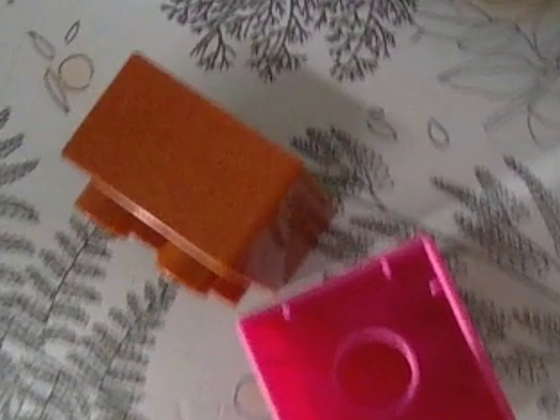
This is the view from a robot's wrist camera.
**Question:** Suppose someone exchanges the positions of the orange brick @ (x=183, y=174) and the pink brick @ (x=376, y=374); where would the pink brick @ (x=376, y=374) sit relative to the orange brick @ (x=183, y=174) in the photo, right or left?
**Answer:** Left.

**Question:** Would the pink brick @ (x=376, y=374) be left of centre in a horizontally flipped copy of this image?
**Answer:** Yes.

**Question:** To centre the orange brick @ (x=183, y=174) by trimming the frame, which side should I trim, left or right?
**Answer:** Right.

